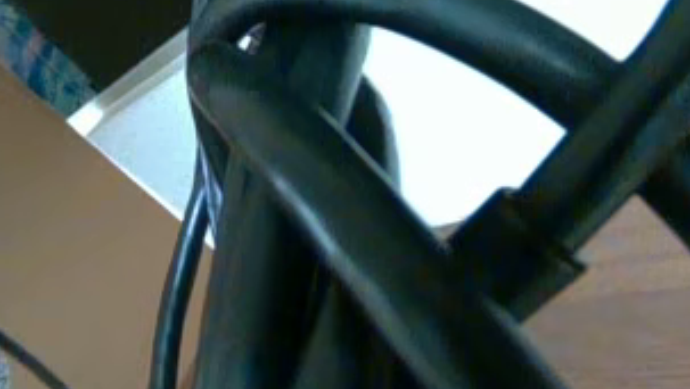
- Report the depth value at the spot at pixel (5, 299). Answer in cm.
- 94.0 centimeters
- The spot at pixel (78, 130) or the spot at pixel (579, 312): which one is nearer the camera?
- The spot at pixel (579, 312)
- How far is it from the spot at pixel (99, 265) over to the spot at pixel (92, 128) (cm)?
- 21.1 centimeters
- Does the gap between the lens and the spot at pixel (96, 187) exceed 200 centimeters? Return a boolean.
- False
